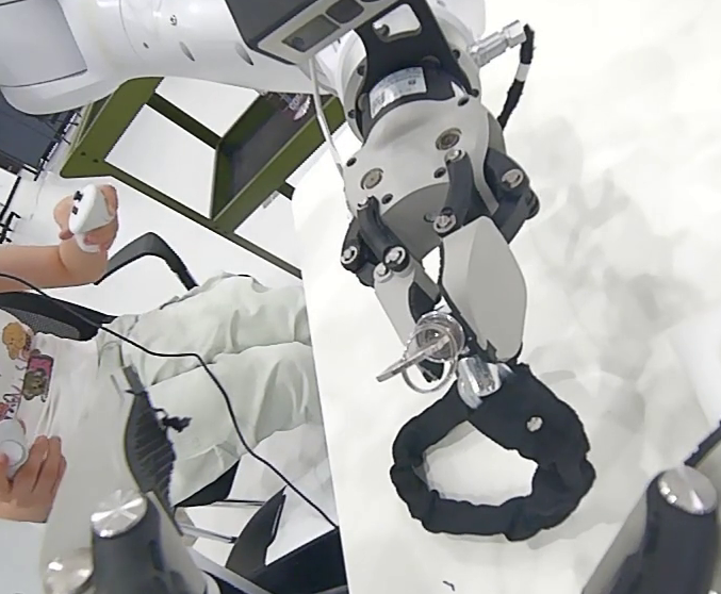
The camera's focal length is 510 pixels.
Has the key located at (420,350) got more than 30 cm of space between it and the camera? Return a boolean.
False
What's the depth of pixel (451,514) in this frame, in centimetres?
33.7 cm.
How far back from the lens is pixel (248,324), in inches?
33.8 in.
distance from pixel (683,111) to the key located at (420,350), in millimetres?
294 mm.
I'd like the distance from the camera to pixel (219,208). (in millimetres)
1319 mm.
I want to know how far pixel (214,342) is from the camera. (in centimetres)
87.9 cm.
